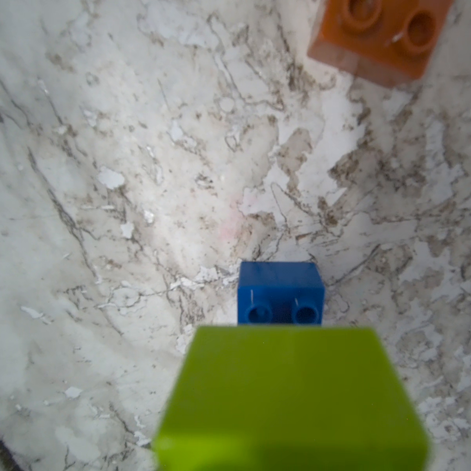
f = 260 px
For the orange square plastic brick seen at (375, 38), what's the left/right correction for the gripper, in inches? 1.1 inches to the right
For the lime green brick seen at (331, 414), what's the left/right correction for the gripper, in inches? 0.4 inches to the right
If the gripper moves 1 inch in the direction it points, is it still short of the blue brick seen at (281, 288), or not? no
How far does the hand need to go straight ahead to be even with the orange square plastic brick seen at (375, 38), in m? 0.022 metres
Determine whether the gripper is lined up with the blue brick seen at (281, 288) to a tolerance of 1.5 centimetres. no
